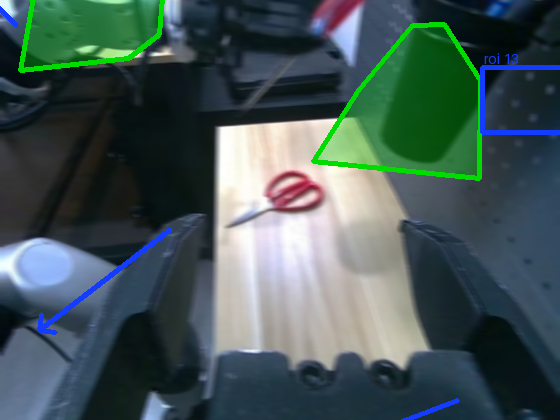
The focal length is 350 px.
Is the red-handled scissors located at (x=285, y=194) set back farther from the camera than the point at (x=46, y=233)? no
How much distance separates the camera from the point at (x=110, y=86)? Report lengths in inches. 86.7
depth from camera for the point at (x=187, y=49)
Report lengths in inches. 11.6
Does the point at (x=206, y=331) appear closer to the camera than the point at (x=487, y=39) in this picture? no
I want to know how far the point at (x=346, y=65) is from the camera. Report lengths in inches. 44.2
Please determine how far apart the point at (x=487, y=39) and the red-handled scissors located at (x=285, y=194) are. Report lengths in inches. 14.8
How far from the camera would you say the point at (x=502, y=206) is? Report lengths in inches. 12.8
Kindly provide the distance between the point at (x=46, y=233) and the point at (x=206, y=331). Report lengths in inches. 30.8
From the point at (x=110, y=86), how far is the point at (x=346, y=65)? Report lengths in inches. 67.2
